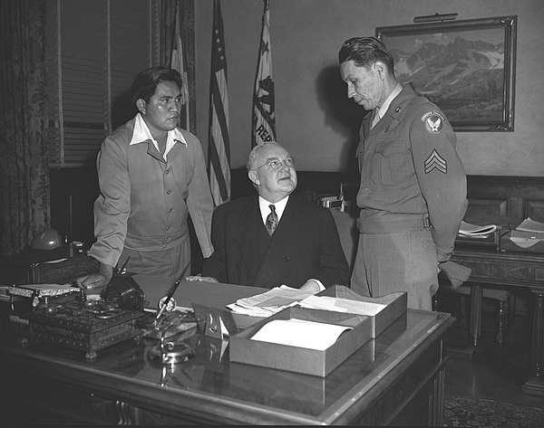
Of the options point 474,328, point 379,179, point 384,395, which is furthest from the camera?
point 474,328

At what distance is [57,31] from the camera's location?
16.5ft

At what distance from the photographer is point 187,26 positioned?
6418mm

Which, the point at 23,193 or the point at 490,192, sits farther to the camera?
the point at 490,192

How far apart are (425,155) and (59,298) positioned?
1.48 meters

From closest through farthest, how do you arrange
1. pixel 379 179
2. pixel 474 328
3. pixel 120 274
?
pixel 120 274
pixel 379 179
pixel 474 328

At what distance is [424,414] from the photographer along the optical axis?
1889mm

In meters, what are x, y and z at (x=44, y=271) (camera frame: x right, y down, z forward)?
(-0.90, 0.23, 2.51)

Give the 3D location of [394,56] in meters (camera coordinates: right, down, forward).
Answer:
(1.08, -1.39, 5.57)

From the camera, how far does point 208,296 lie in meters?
2.17

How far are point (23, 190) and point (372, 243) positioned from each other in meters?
2.78

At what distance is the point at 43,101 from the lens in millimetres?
4465

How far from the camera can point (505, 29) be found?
5.13 metres

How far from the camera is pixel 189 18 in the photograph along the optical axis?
6465 millimetres

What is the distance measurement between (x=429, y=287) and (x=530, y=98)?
3.08 m

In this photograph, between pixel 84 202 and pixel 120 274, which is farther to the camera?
pixel 84 202

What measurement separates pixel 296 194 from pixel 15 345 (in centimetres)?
437

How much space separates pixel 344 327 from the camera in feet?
5.71

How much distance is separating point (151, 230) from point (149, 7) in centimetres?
367

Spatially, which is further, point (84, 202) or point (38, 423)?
point (84, 202)

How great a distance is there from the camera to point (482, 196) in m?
5.25

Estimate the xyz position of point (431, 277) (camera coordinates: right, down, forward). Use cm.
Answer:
(67, 27, 265)

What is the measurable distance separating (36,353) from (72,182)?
366 cm
